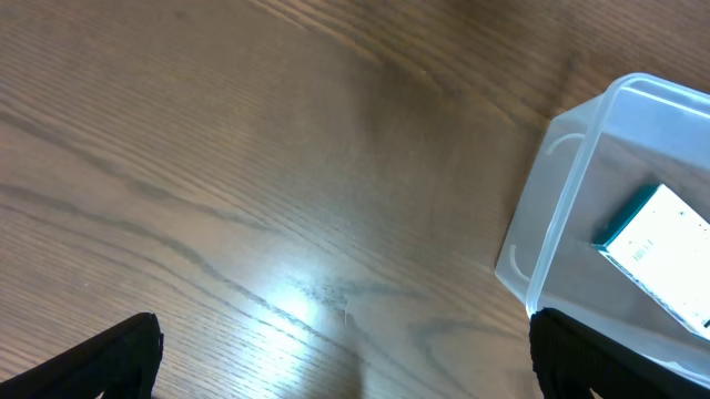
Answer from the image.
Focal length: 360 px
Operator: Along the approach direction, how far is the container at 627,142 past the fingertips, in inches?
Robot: approximately 9.9 in
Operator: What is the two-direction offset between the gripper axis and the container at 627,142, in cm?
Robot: 25.1 cm to the right, then 2.6 cm down
